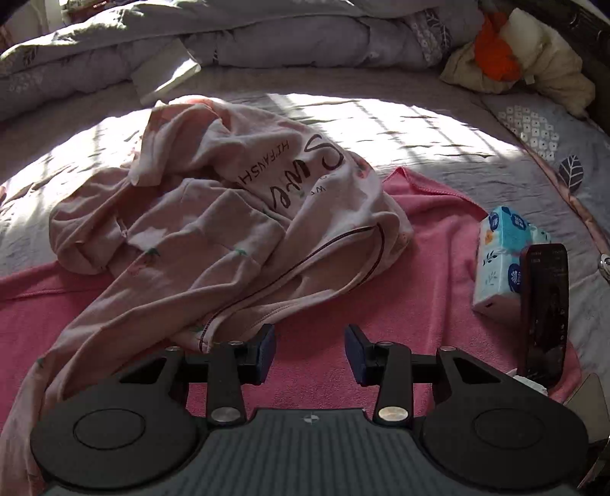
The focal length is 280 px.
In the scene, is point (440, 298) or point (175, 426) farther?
point (440, 298)

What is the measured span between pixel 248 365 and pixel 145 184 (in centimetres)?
24.1

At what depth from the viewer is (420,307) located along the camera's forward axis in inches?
10.19

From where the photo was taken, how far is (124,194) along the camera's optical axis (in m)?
0.232

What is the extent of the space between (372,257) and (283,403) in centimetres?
14.7

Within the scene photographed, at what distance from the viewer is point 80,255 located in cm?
20.6

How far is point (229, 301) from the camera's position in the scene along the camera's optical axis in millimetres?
224

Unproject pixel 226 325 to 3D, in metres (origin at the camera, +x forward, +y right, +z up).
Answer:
(0.213, -0.066, -0.050)

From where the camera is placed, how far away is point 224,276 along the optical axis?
22.6cm

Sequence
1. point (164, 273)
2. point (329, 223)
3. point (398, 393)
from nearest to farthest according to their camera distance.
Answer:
point (398, 393)
point (164, 273)
point (329, 223)

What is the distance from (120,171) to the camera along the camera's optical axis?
241 millimetres

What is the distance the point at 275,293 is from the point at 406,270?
13.2cm

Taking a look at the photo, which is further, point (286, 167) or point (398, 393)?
point (286, 167)

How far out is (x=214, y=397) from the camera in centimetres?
6.2

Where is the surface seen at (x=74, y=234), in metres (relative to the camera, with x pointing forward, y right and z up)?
(0.203, -0.227, 0.027)

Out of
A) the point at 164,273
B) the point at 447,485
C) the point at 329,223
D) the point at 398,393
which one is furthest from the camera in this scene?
the point at 329,223

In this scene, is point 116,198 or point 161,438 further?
point 116,198

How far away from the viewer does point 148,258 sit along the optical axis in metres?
0.217

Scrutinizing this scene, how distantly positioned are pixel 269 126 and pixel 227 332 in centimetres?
24.3

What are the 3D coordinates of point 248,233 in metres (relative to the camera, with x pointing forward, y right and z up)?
(0.249, -0.056, 0.026)

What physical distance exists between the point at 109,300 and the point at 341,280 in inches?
8.17

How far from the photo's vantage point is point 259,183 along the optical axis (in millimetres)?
275

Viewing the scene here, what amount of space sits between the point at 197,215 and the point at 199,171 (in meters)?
0.065
